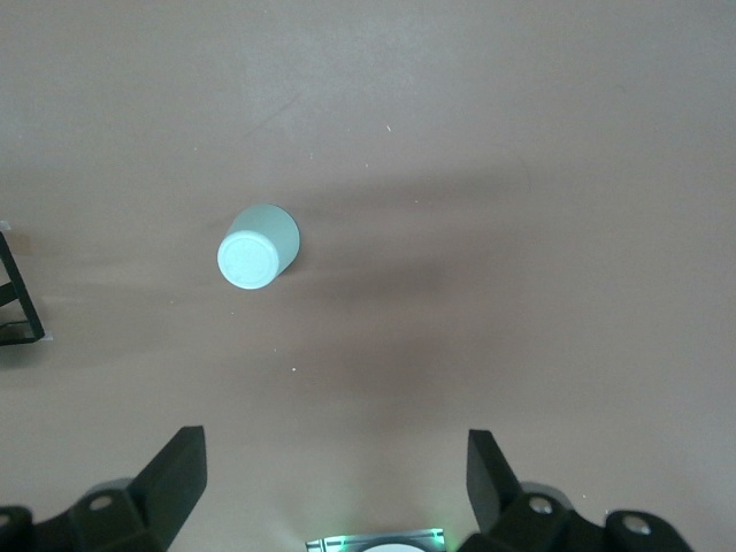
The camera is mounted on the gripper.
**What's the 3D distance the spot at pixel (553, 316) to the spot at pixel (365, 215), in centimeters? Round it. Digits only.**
25

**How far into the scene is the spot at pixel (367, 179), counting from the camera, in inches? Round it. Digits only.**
18

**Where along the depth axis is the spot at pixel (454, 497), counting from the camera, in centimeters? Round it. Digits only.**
61

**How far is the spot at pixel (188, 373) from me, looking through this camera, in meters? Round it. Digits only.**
0.54

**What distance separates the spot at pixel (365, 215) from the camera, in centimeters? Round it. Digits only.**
48

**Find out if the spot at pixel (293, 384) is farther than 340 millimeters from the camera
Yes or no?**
Yes.

